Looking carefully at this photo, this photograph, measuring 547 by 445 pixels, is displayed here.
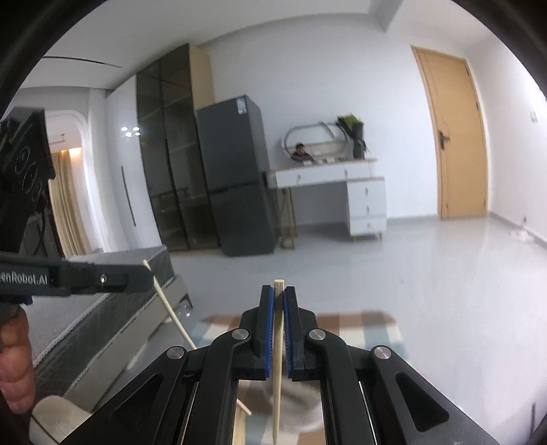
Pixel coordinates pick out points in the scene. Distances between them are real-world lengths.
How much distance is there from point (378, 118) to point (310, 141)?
2.555 feet

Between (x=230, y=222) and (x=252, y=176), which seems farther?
(x=230, y=222)

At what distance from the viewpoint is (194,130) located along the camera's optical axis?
1662 millimetres

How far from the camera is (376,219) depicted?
1.678 metres

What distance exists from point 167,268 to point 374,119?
7.303ft

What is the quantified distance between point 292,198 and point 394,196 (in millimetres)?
1111

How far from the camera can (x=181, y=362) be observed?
59 mm

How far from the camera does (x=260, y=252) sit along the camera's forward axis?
1906 millimetres

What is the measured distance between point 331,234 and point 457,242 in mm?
1291

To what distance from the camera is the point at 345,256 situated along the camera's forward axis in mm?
1622

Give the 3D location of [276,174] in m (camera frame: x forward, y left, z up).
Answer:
(1.657, 0.020, 0.508)

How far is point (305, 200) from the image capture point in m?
2.203

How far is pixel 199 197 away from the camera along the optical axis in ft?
6.220

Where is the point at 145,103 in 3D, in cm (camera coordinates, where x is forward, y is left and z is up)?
(160.4, 144.7, 146.1)

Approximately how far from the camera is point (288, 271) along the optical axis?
1.546 m

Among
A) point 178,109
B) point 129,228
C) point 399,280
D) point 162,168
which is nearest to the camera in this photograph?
point 399,280

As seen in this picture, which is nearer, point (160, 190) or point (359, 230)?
point (359, 230)

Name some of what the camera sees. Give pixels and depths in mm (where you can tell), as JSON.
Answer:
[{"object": "blurred white utensil holder", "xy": [308, 411], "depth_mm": 218}, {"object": "grey bed", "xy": [103, 308]}, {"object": "dark fridge", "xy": [236, 178], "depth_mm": 1679}, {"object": "wooden door", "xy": [451, 137]}, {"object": "white dresser", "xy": [365, 201], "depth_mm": 1636}]
